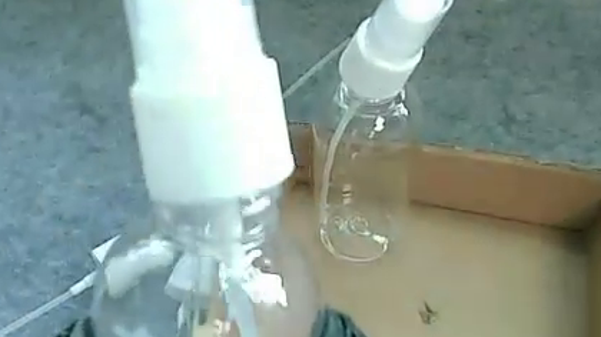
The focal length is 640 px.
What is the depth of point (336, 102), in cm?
23.5
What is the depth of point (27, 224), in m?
0.338
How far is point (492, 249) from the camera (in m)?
0.293
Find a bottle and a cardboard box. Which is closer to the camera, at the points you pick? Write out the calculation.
Bottle: pixel (365, 126), depth ≈ 23.2 cm
Cardboard box: pixel (525, 254), depth ≈ 28.9 cm
Comparison: 23.2 < 28.9
Answer: bottle
